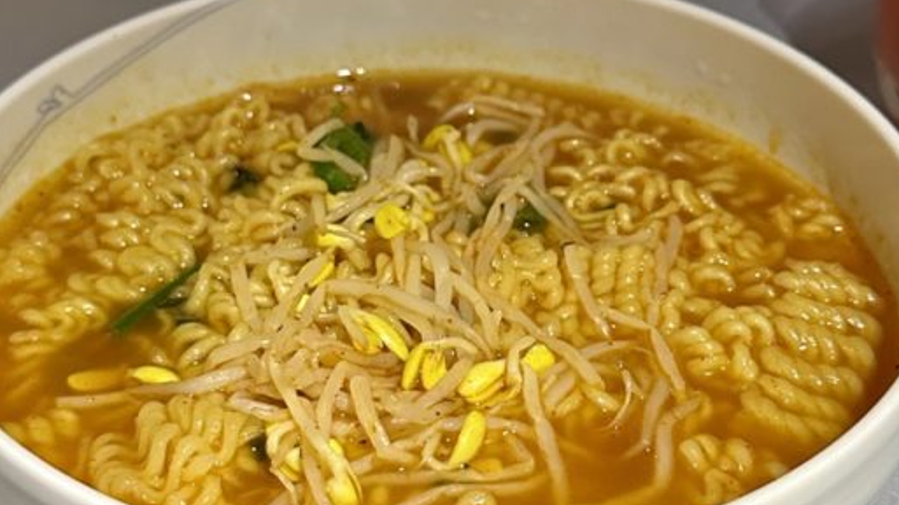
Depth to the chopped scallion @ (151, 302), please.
around 16.9 inches
